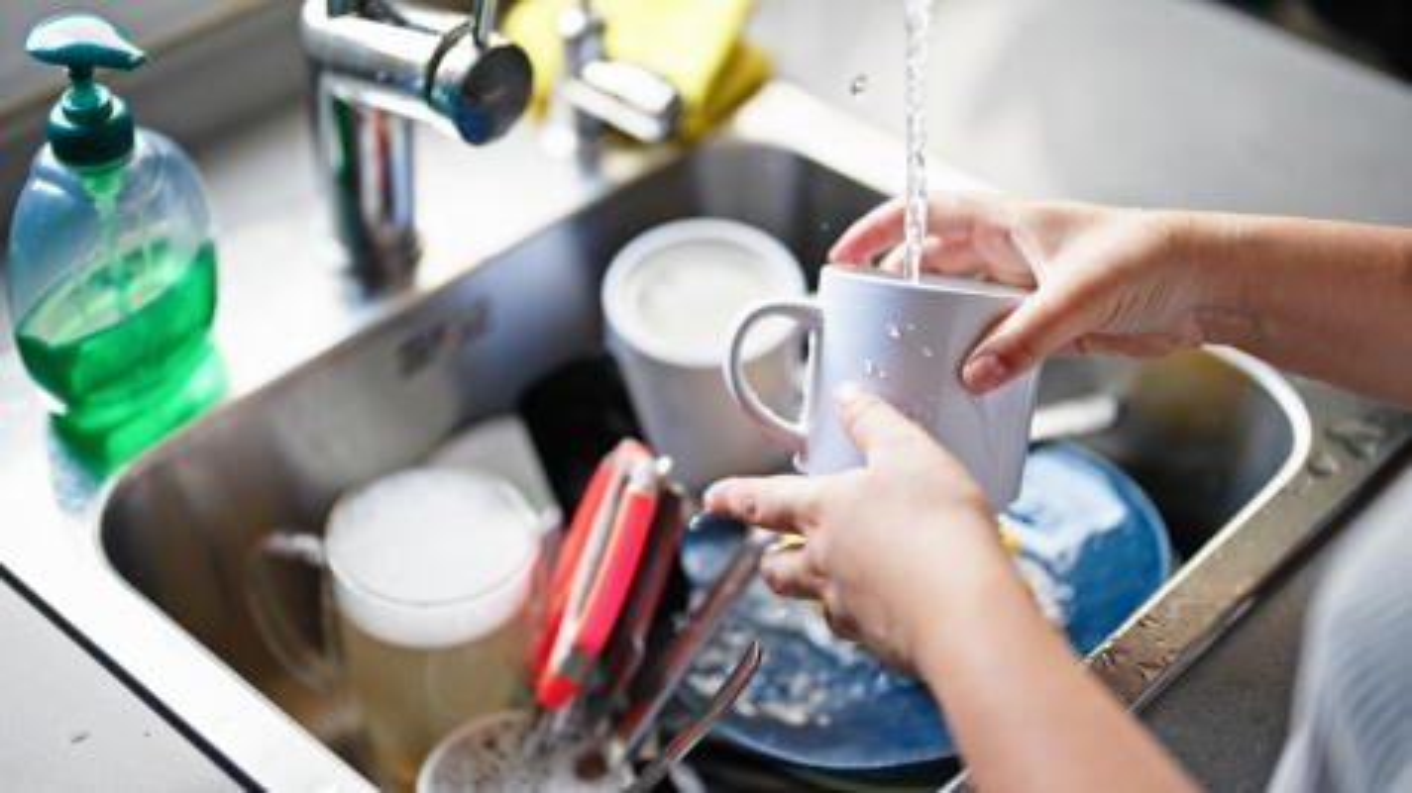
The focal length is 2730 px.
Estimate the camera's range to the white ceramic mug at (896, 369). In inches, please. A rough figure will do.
41 in.

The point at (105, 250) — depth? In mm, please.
1158 mm.

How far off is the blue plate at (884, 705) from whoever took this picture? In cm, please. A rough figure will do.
119 cm.

